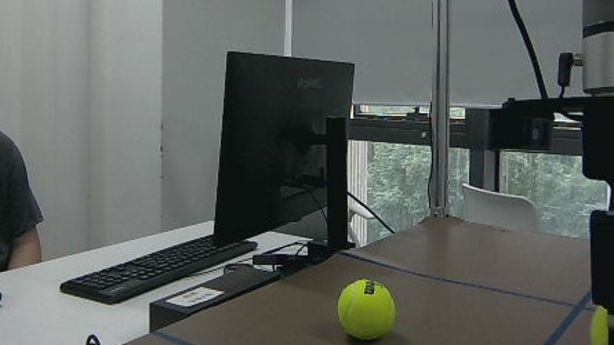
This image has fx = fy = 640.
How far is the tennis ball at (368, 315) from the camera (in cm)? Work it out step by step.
Actual size: about 6.4 cm
Edges: (353, 284), (379, 335)
Size in pixels = sqrt((379 - 353)^2 + (335 - 284)^2) = 57 px
Distance from the camera = focal length * actual size / size in pixels = 640 * 6.4 / 57 = 71.9 cm
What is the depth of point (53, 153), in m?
2.474
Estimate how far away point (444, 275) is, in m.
0.996
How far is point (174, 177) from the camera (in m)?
2.431
